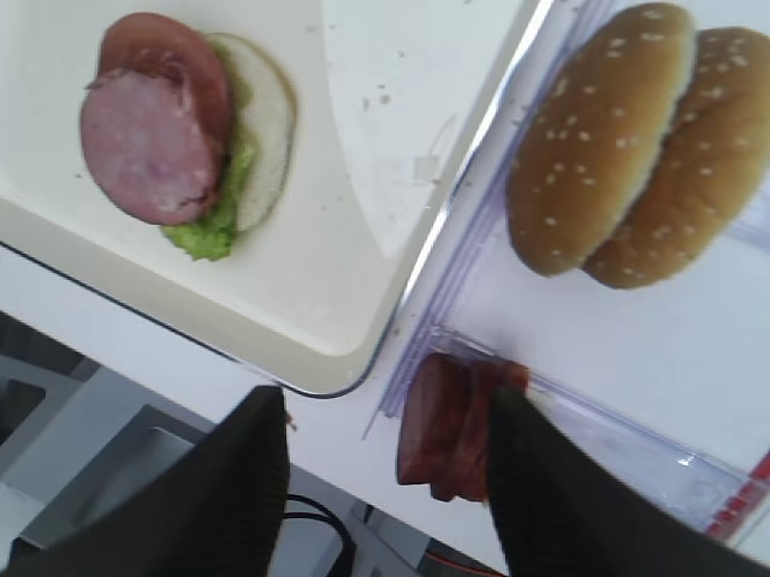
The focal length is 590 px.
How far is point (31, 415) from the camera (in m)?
0.52
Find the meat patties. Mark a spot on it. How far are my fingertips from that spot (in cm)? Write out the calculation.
Where the fingertips would meet: pixel (387, 432), depth ≈ 11.9 cm
Meat patties: pixel (451, 423), depth ≈ 23.5 cm
Ahead = object depth - fingertip depth = 23.5 - 11.9 = 11.6 cm
Right of the fingertips ≈ 2.6 cm
Down from the fingertips ≈ 2.8 cm
Straight-line distance = √(ahead² + right² + down²) = √(11.6² + 2.6² + 2.8²) = 12.2 cm
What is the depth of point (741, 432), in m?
0.27
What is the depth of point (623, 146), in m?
0.15
